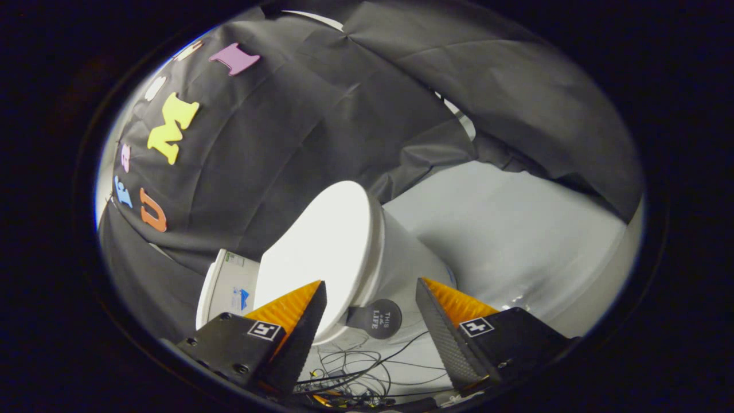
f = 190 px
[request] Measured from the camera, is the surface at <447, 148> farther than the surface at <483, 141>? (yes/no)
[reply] yes
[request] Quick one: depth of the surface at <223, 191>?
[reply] roughly 74.8 centimetres
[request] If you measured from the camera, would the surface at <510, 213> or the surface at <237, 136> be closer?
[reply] the surface at <510, 213>
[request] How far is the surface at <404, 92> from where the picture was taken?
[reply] roughly 64.1 centimetres
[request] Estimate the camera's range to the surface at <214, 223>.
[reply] roughly 81.9 centimetres
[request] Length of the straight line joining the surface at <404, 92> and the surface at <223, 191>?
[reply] roughly 105.8 centimetres
